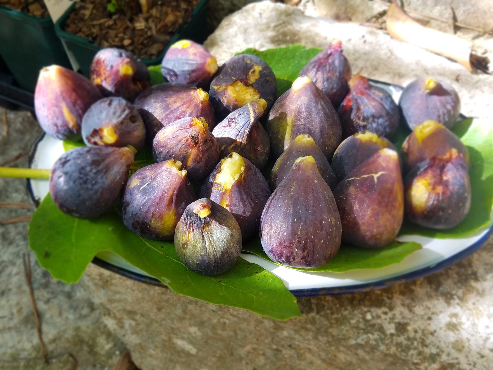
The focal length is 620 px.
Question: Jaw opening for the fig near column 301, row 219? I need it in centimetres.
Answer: 4.4 cm

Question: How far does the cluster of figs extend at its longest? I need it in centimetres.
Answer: 26.4 cm

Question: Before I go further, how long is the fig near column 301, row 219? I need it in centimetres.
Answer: 6.3 cm

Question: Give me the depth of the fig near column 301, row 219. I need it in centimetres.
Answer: 34.7 cm

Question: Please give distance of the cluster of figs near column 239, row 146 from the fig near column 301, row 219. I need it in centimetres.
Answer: 7.0 cm

